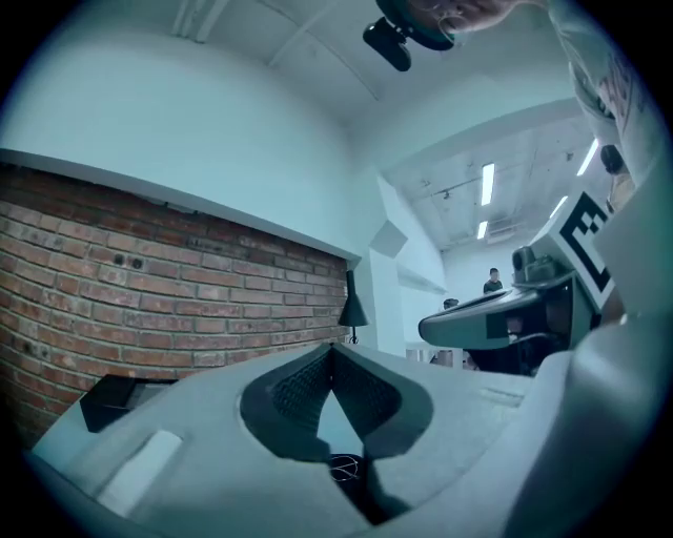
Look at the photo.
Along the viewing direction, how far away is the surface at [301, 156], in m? ~0.800 m
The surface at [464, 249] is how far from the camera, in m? ~4.530 m
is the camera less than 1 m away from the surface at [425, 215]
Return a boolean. false
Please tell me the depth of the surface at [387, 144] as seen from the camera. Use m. ~1.095 m
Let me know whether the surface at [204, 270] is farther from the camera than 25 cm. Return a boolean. true
